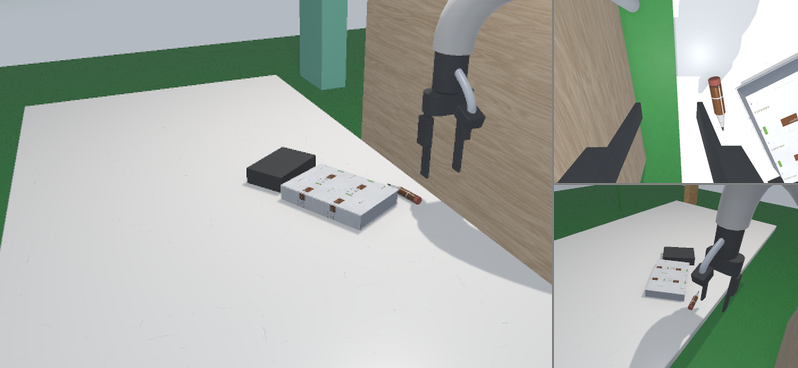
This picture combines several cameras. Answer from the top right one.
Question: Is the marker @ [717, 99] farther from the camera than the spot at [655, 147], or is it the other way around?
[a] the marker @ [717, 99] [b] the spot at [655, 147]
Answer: b

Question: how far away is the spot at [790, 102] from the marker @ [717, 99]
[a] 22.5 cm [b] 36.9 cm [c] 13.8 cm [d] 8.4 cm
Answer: d

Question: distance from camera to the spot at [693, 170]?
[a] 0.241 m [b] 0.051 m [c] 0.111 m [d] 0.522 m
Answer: a

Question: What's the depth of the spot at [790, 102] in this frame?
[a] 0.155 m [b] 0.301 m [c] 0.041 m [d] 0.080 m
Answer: a

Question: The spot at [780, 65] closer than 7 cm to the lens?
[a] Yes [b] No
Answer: b

